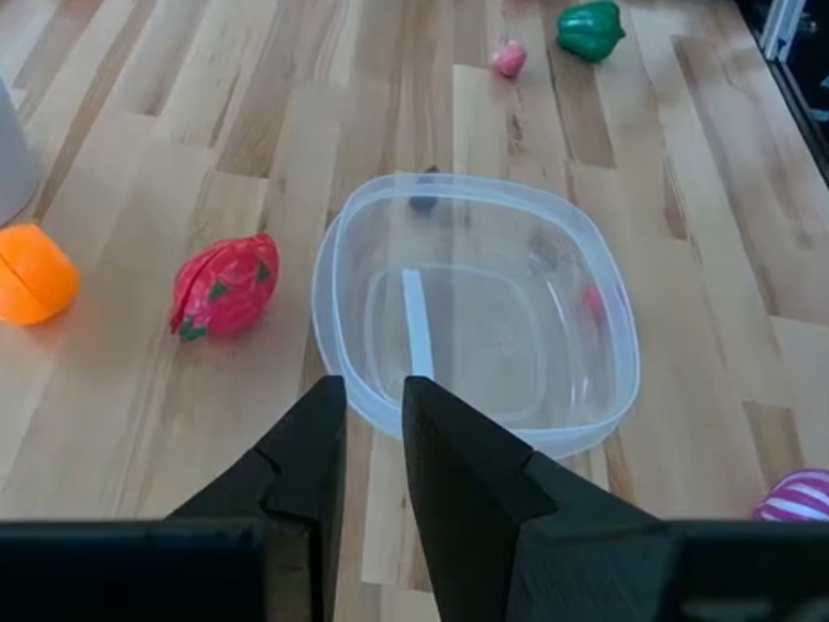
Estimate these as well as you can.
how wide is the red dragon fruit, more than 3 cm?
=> yep
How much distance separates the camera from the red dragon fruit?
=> 30.3 cm
